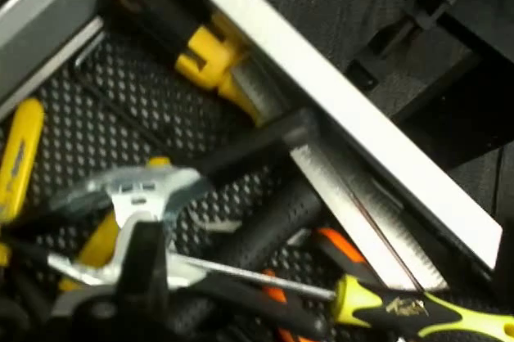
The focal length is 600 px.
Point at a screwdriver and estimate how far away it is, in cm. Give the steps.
Position in the image: (476, 336)
Opposite edges: (346, 323), (358, 278)
Span in the image = sqrt((358 - 346)^2 + (323 - 278)^2) = 47 px
Real span: about 2.8 cm
Depth = focal length * real span / span in the image = 600 * 2.8 / 47 = 35.7 cm
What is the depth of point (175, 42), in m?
0.347
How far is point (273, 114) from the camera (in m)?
0.350
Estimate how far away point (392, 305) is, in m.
0.348
